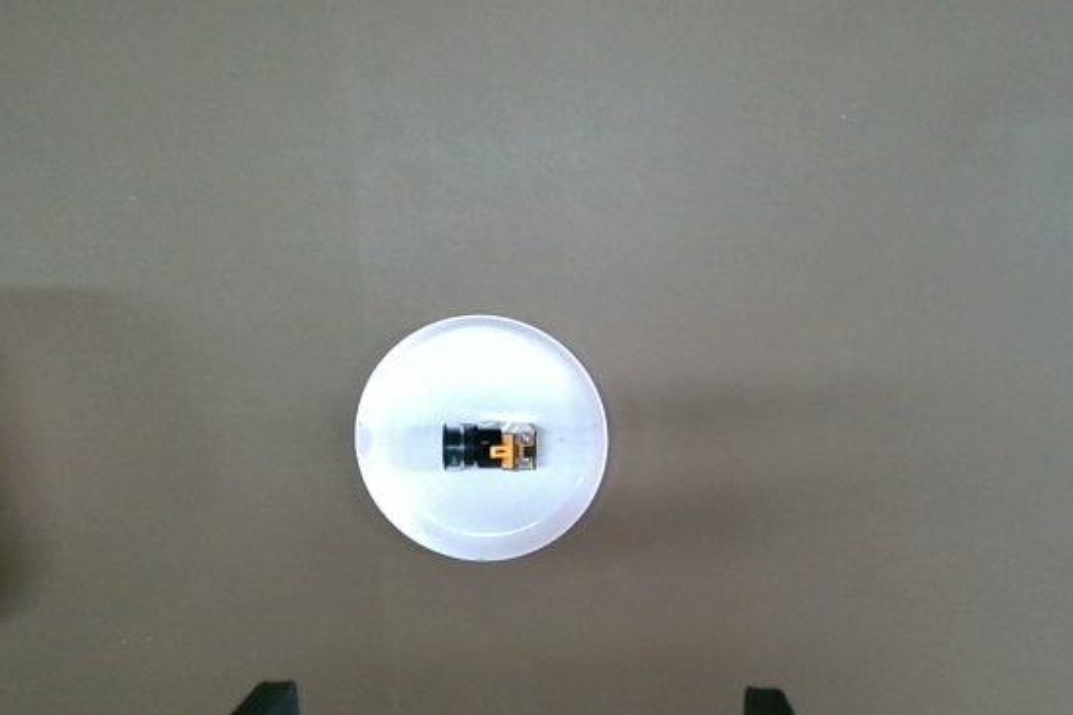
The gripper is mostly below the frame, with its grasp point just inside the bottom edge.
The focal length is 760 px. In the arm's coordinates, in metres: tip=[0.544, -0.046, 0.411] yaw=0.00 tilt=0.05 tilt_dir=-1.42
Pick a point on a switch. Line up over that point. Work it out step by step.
Switch: at (494, 449)
Spot straight below the gripper: (554, 418)
Error right in the picture ≈ -0.042 m
Error up in the picture ≈ -0.016 m
Picture right, in the arm's axes = (cos(yaw), sin(yaw)) = (cos(0.00), sin(0.00)) = (1.000, 0.000)
Picture up, in the arm's axes = (-sin(yaw), cos(yaw)) = (0.000, 1.000)
Move = error right × picture right + error up × picture up = -0.042 × (1.000, 0.000) + (-0.016) × (0.000, 1.000) = (-0.042, -0.016) m
New position = tip + move = (0.544, -0.046) + (-0.042, -0.016) = (0.502, -0.062) m
Distance to move = √((-0.042)² + (-0.016)²) = 0.045 m
Already lined up (within 0.02 m)? 0.045 ≥ 0.02, so no
